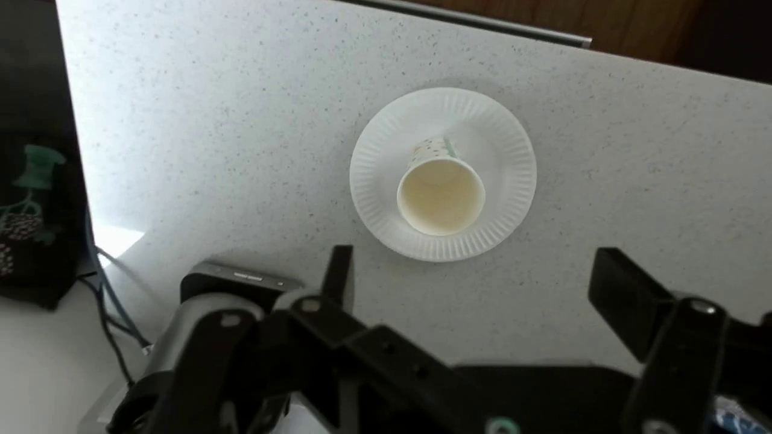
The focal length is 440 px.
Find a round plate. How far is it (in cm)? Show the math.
Position in the image: (449, 112)
Edges: (350, 175), (536, 175)
Apparent size = 536 - 350 = 186 px
Real size ≈ 22.3 cm
Distance = focal length · real size / apparent size = 440 · 22.3 / 186 = 52.8 cm
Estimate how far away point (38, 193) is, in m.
1.10
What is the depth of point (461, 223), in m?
0.47
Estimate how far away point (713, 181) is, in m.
0.53
